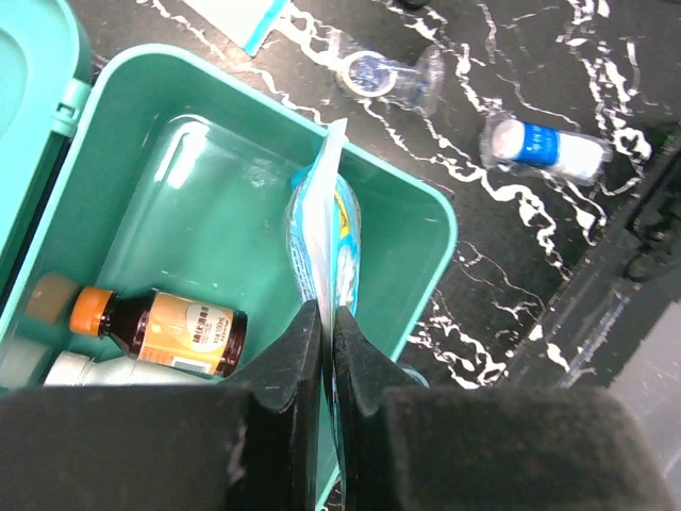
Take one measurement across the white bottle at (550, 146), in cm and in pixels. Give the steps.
Actual size ~ 2.9 cm
Edges: (544, 170), (555, 130)
Apparent size = sqrt((555 - 544)**2 + (170 - 130)**2) = 41 px
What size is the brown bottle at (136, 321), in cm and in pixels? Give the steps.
Actual size ~ 9.8 cm
Edges: (74, 306), (242, 348)
Apparent size = sqrt((242 - 74)**2 + (348 - 306)**2) = 173 px
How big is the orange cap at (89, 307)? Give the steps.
Actual size ~ 2.8 cm
Edges: (81, 334), (97, 287)
Apparent size = sqrt((97 - 81)**2 + (334 - 287)**2) = 50 px
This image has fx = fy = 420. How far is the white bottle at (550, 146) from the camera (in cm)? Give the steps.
Depth = focal length * actual size / apparent size = 420 * 2.9 / 41 = 29.7 cm
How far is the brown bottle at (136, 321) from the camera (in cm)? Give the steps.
Depth = focal length * actual size / apparent size = 420 * 9.8 / 173 = 23.8 cm
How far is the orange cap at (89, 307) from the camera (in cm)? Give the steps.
Depth = focal length * actual size / apparent size = 420 * 2.8 / 50 = 23.5 cm
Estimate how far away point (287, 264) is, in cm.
30.0
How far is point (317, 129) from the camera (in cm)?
16.4
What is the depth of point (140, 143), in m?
0.242
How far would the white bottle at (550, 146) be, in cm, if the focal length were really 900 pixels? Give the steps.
Depth = focal length * actual size / apparent size = 900 * 2.9 / 41 = 63.7 cm
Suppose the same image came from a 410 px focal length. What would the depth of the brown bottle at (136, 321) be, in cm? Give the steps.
Depth = focal length * actual size / apparent size = 410 * 9.8 / 173 = 23.2 cm
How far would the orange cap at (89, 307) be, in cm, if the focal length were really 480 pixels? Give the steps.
Depth = focal length * actual size / apparent size = 480 * 2.8 / 50 = 26.9 cm
